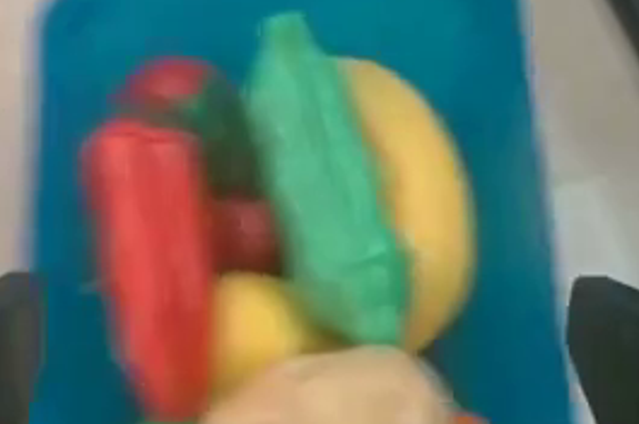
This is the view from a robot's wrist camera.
If y coordinates were measured upward from the bottom edge of the photo, which of the green pod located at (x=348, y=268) or the red pepper located at (x=143, y=167) would have the smaller y?
A: the red pepper B: the green pod

B: the green pod

Coming at the green pod from the side opposite the red pepper located at (x=143, y=167): is that the right or left in the camera image?
A: right B: left

A: right

Which direction, left or right in the image, do you nudge the green pod to move it nearer the red pepper located at (x=143, y=167)?
A: right B: left

B: left

After spinning the image half a turn, is the yellow banana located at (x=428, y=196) on the left-hand side?
A: no B: yes

B: yes

